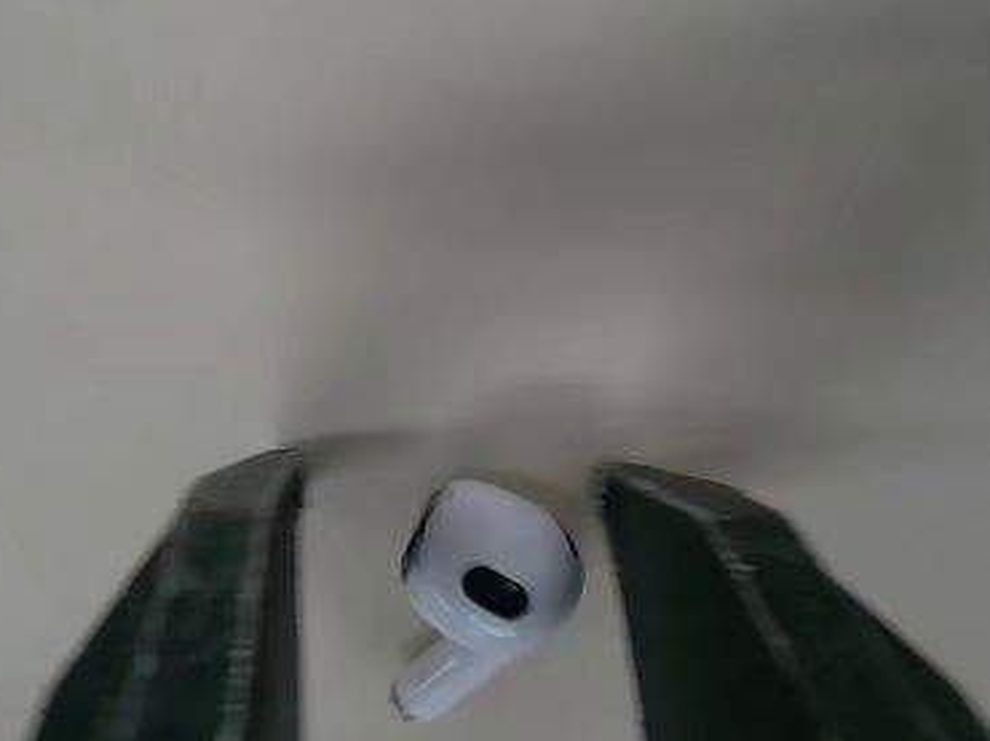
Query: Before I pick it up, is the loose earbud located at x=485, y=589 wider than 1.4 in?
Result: no
